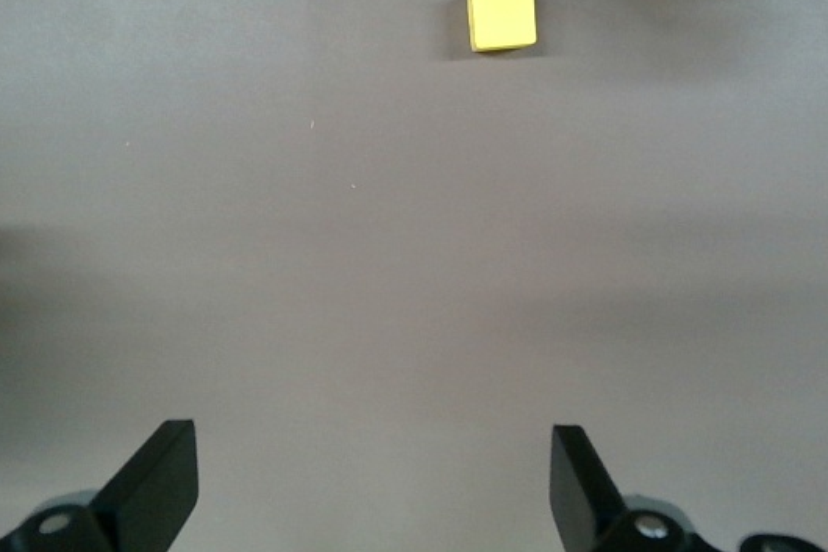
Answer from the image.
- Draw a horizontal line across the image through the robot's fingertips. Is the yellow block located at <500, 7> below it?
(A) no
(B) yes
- A
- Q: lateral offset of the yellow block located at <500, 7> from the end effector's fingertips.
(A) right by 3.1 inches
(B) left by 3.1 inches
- A
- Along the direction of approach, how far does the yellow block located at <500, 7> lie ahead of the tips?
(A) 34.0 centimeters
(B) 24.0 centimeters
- A
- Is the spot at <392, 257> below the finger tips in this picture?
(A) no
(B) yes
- A
